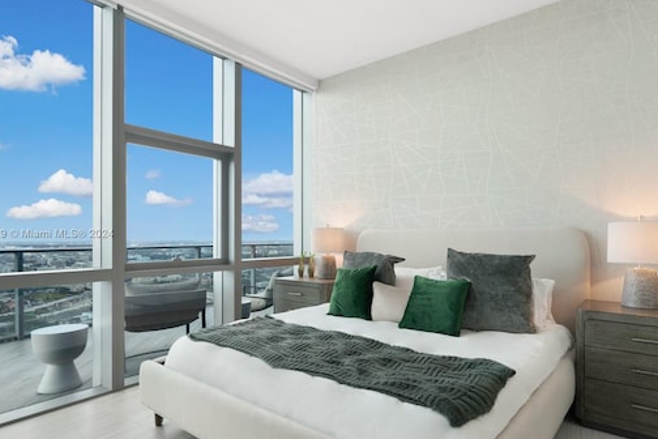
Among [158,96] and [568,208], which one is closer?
[568,208]

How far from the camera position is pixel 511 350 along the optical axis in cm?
195

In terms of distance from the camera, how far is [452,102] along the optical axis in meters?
3.44

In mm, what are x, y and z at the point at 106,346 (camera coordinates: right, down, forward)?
(-1627, 945, 3026)

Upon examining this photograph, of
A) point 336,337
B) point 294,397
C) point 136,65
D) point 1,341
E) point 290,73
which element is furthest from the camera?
point 290,73

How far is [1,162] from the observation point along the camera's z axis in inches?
105

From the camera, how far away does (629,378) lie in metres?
2.04

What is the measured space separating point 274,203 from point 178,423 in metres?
2.60

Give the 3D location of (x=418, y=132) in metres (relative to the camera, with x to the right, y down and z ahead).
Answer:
(0.85, -0.81, 3.67)

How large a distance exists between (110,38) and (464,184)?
2.96 meters

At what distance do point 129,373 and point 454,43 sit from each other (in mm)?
3886

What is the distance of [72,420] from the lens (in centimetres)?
255

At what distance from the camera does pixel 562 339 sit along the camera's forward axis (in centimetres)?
228

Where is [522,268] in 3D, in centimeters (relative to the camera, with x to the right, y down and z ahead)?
(126, 32, 243)

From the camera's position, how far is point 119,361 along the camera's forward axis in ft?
9.95

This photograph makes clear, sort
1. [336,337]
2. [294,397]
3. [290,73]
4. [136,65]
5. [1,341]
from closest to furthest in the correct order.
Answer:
[294,397] < [336,337] < [1,341] < [136,65] < [290,73]

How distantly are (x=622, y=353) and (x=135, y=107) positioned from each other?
148 inches

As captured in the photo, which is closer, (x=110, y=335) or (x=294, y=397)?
(x=294, y=397)

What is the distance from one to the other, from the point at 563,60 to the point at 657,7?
0.60 meters

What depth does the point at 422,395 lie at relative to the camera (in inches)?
55.6

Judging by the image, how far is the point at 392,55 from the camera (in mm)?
3895

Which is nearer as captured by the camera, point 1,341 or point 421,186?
point 1,341

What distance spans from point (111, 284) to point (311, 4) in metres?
2.58
